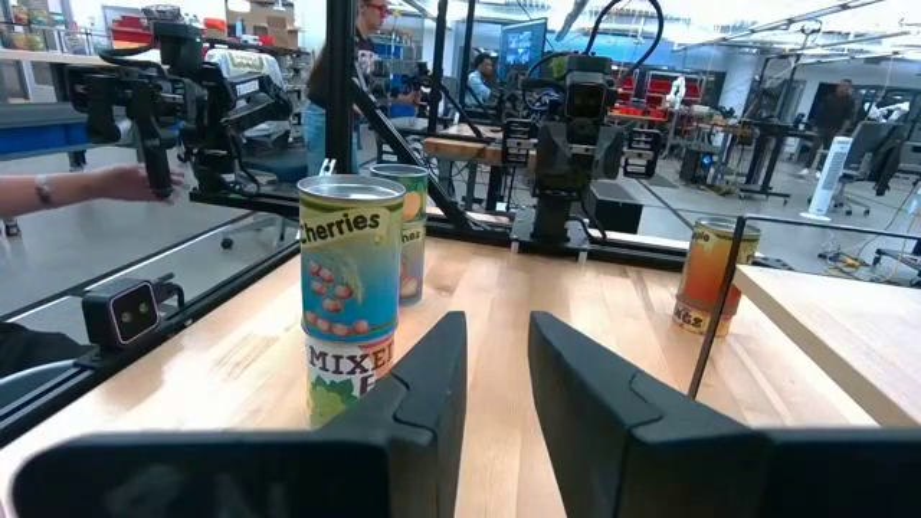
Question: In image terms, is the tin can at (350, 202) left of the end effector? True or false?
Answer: True

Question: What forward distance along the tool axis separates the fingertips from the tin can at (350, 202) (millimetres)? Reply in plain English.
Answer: Projected onto the approach axis, the distance from the fingertips to the tin can at (350, 202) comes to 169 mm.

